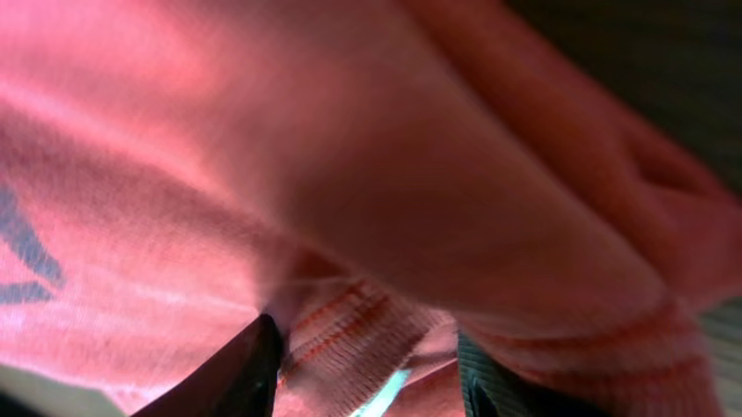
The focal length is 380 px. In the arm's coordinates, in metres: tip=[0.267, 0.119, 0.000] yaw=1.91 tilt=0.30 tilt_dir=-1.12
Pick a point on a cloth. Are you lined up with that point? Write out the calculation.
Cloth: pixel (362, 154)
Where the gripper would land: (366, 344)
Offset right in the image ≈ -0.002 m
Offset up in the image ≈ 0.049 m
Image right, in the arm's axes = (cos(yaw), sin(yaw)) = (cos(1.91), sin(1.91)) = (-0.333, 0.943)
Image up, in the arm's axes = (-sin(yaw), cos(yaw)) = (-0.943, -0.333)
Move = offset right * image right + offset up * image up = -0.002 * (-0.333, 0.943) + 0.049 * (-0.943, -0.333) = (-0.046, -0.018) m
Goal = tip + move = (0.267, 0.119) + (-0.046, -0.018) = (0.221, 0.101) m
Length of the move = sqrt((-0.046)^2 + (-0.018)^2) = 0.049 m
Lined up (within 0.02 m)? 0.049 >= 0.02, so no
